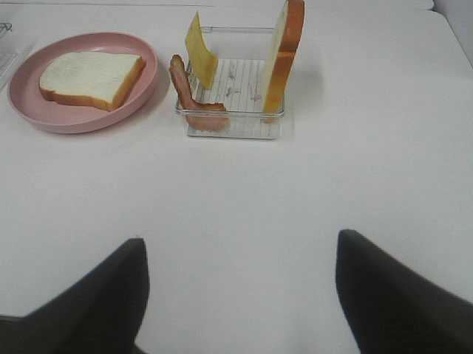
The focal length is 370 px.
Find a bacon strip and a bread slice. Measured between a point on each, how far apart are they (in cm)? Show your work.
Bacon strip: pixel (201, 123), depth ≈ 46.3 cm
Bread slice: pixel (96, 79), depth ≈ 51.8 cm
Offset across the image ≈ 16.5 cm
Depth offset = 51.8 - 46.3 = 5.5 cm
Distance = √(offset across the image² + depth offset²) = √(16.5² + 5.5²) = 17.4 cm
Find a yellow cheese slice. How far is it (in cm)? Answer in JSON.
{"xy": [204, 62], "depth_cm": 54.1}
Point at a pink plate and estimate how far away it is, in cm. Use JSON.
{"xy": [49, 116], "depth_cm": 50.3}
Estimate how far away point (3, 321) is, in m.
0.337
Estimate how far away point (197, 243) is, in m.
0.383
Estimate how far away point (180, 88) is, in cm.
45.0
